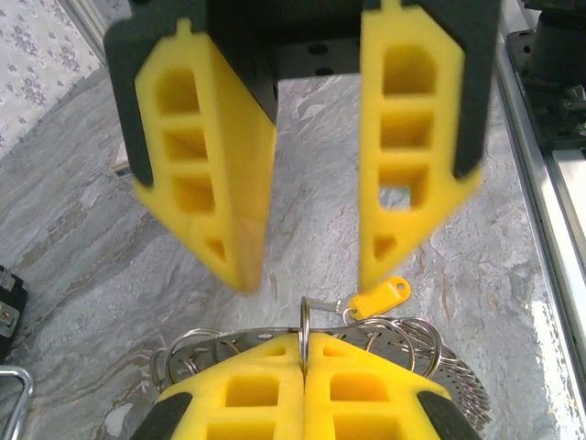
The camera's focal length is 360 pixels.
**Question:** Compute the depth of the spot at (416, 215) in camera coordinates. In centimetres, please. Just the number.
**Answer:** 7.7

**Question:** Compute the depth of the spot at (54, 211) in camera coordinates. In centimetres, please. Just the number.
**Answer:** 44.4

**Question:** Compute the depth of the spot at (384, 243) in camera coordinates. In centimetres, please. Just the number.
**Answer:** 8.2

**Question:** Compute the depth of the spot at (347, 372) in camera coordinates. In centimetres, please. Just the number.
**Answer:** 7.1

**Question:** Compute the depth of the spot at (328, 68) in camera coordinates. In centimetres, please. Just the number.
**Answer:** 12.5

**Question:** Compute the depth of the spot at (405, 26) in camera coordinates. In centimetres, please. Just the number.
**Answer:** 6.8

